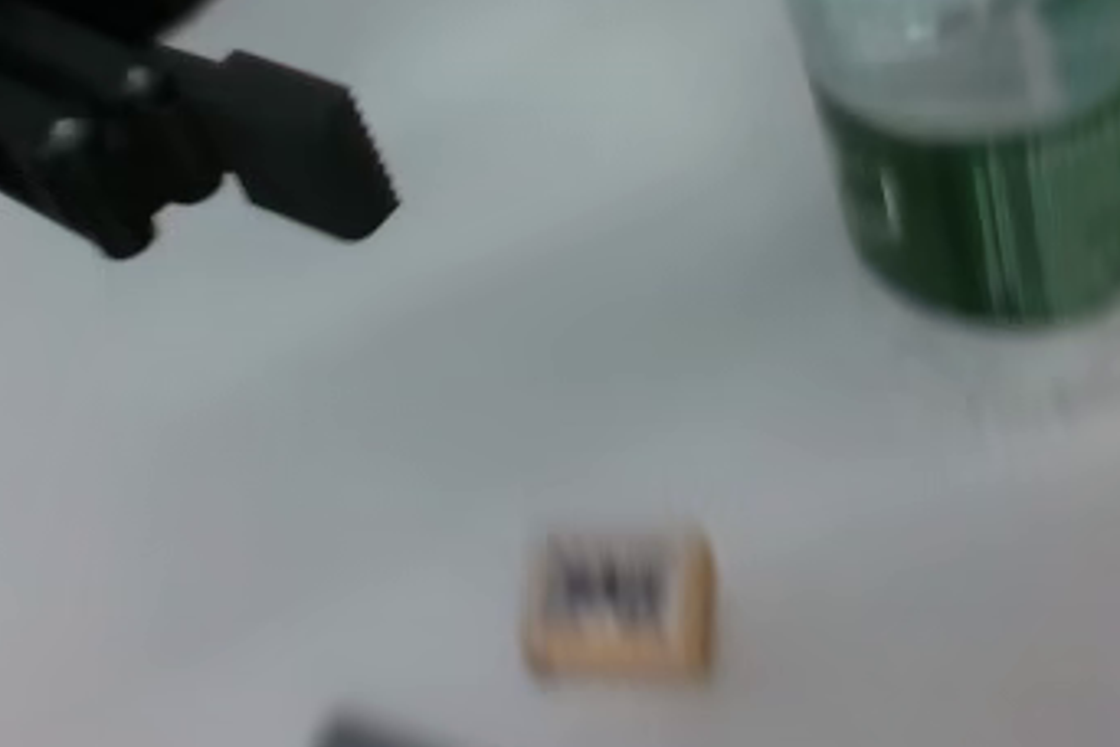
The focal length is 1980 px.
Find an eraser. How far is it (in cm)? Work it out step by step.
Position in the image: (620, 604)
Edges: (528, 606), (712, 606)
Span in pixels = 712 − 528 = 184 px
Physical span ≈ 3.2 cm
Depth = focal length × physical span ÷ span in pixels = 1980 × 3.2 ÷ 184 = 34.4 cm
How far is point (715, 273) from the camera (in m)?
0.399
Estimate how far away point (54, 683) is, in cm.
38.6
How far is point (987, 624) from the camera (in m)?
0.341
